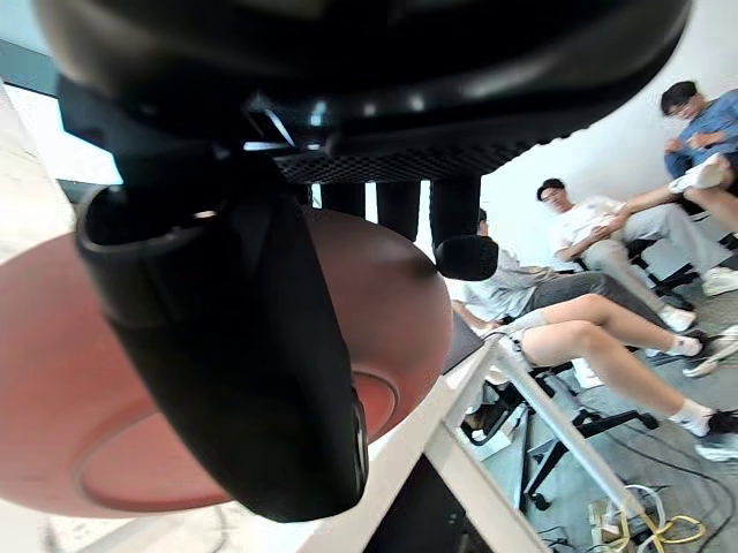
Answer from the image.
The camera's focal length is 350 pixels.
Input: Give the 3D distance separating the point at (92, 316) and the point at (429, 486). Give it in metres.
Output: I get 0.45 metres.
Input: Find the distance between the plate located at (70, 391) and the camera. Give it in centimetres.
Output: The depth is 7 centimetres.
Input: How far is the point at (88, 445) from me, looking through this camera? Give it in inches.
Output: About 3 inches.
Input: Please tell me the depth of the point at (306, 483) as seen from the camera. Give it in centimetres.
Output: Roughly 7 centimetres.
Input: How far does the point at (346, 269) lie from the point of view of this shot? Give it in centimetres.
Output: The point at (346, 269) sits about 9 centimetres away.
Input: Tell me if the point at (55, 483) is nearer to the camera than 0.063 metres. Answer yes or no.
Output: no
